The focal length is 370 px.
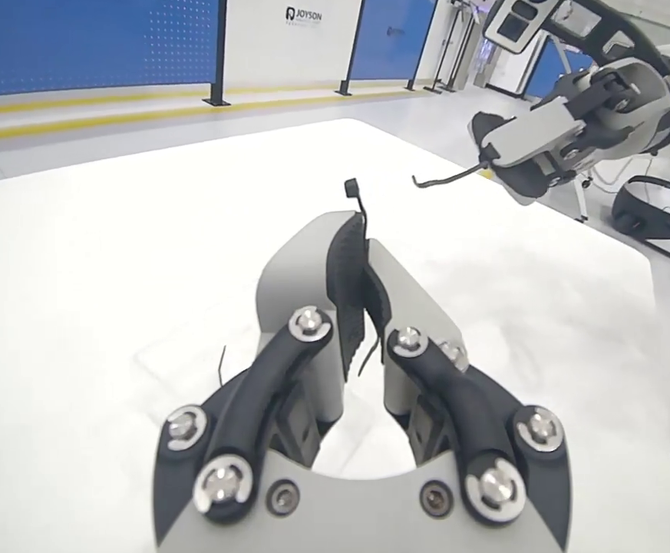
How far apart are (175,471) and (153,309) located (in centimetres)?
23.2

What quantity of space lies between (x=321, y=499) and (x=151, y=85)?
7.598ft

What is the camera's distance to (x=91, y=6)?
148.6 cm

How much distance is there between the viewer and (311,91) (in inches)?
112.40

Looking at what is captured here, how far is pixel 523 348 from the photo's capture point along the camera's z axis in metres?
0.321

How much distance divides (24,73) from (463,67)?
4.392 metres

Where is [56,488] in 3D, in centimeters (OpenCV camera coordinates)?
(-13.3, 10.1, 18.3)

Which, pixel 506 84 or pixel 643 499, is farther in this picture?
pixel 506 84

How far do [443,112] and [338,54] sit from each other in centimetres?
116.9

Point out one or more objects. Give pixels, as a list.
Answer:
- zip tie [351, 188]
- black strap [449, 179]

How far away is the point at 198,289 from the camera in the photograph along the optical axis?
0.986 ft

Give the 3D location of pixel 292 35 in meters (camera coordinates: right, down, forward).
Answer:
(-0.301, -1.671, 2.396)

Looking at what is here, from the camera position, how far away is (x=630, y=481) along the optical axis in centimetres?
23.9

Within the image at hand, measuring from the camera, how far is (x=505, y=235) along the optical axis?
47.4 cm

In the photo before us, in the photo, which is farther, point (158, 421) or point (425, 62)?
point (425, 62)

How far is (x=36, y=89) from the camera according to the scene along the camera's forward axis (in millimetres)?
1509

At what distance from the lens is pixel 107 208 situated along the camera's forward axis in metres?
0.357
